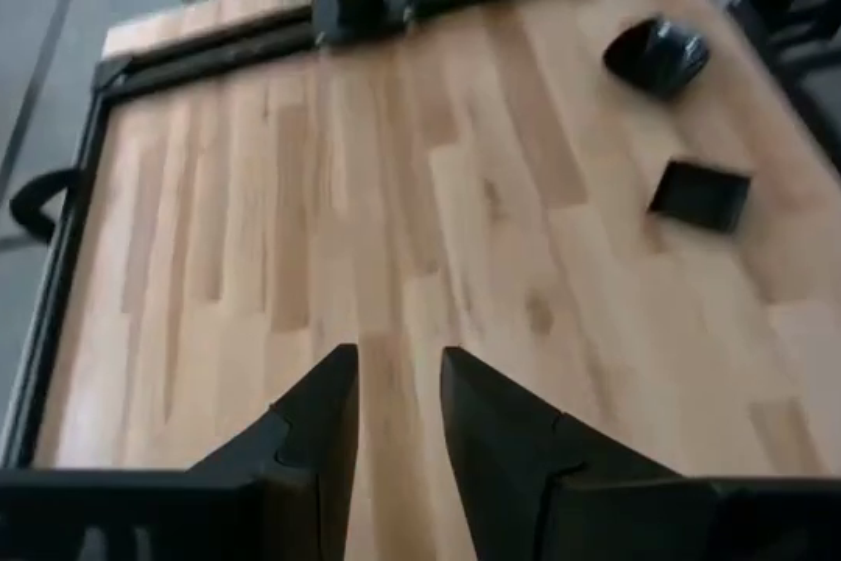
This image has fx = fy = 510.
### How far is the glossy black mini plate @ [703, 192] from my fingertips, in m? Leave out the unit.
0.412

